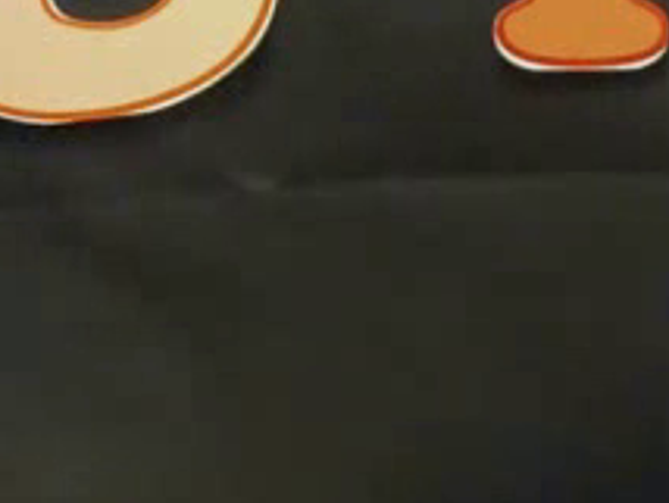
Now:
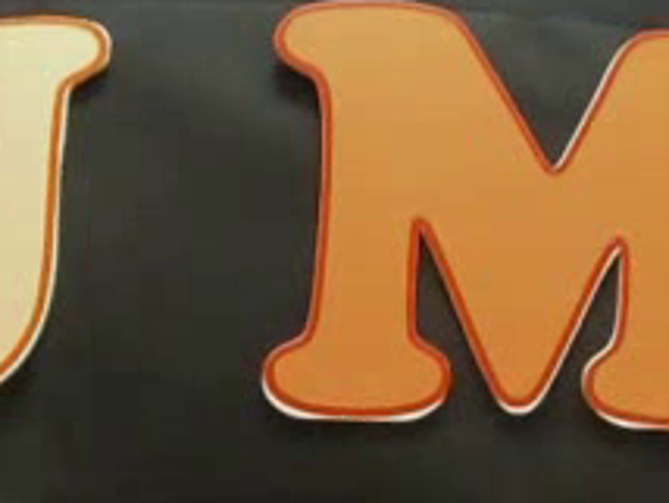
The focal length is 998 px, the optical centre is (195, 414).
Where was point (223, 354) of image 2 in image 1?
[453, 16]
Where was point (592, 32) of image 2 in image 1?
out of view
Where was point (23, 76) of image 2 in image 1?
out of view
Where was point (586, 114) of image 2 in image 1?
out of view
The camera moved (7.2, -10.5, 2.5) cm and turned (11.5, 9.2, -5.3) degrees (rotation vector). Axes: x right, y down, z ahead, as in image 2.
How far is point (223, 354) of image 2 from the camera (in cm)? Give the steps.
In image 1: (453, 16)
Lens distortion: too large to triangulate
Depth ≈ 66.2 cm
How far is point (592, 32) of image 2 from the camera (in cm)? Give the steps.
In image 1: out of view, so can't triangulate
Depth ≈ 65.1 cm
